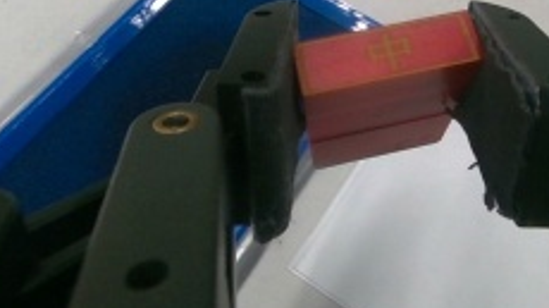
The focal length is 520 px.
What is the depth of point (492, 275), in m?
0.17
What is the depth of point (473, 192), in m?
0.18
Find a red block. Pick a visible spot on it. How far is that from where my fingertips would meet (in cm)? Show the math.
Where the fingertips would meet: at (369, 70), depth ≈ 10.8 cm
Red block: at (385, 75), depth ≈ 8.0 cm
Forward = object depth − fingertip depth = 8.0 − 10.8 = -2.8 cm
Right of the fingertips ≈ 0.1 cm
Down from the fingertips ≈ 0.2 cm
Straight-line distance = √(forward² + right² + down²) = √((-2.8)² + 0.1² + 0.2²) = 2.8 cm
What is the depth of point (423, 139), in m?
0.11
